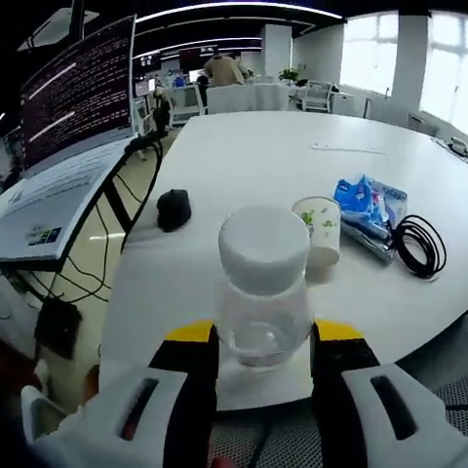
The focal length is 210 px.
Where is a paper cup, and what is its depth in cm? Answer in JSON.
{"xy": [320, 212], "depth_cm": 25.5}
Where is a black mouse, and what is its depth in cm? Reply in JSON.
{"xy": [173, 205], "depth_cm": 32.0}
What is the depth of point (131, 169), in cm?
216.6
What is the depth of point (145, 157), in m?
2.39
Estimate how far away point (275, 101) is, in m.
1.06
